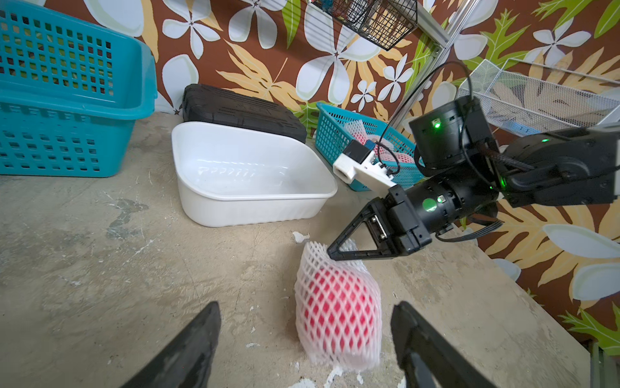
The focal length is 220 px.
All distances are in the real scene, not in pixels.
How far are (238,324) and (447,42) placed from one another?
2.977ft

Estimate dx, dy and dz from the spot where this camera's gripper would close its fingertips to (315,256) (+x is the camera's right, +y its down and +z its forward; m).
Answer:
(0.008, 0.020, 0.154)

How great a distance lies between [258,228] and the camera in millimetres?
318

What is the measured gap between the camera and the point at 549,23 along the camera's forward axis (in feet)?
1.746

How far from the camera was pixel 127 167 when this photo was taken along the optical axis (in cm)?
29.9

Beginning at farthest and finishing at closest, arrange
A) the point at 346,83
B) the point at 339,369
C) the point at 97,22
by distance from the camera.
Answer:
the point at 346,83
the point at 97,22
the point at 339,369

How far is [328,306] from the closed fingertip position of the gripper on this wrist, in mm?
106

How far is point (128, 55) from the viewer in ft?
1.185

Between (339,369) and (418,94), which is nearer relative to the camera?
(339,369)

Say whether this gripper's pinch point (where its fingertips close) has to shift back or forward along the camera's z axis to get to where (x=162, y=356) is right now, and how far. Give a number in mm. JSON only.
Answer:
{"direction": "back", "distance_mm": 31}

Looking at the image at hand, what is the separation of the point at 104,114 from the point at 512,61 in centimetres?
87.8

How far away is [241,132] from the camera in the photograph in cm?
37.3

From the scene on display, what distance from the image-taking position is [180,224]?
0.270 metres

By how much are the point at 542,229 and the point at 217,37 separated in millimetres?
866

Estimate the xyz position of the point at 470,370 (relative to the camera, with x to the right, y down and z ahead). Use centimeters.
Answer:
(4.6, 4.7, 6.1)

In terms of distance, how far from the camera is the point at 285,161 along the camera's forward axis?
446mm

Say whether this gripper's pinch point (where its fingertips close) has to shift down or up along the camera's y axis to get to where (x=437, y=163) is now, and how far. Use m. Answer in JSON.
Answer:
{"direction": "up", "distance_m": 0.080}

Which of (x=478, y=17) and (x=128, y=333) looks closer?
(x=128, y=333)

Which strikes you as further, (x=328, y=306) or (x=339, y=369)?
(x=339, y=369)

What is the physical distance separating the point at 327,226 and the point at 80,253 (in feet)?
1.017

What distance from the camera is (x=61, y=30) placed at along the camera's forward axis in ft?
1.043

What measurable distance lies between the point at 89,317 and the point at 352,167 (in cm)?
28.4

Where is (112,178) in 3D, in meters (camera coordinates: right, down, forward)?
(-0.251, -0.015, 0.277)

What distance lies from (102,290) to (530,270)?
855mm

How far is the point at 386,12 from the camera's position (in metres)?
0.566

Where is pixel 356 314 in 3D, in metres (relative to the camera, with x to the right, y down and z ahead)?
(0.041, 0.098, 0.186)

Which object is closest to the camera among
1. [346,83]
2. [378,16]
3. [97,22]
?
[97,22]
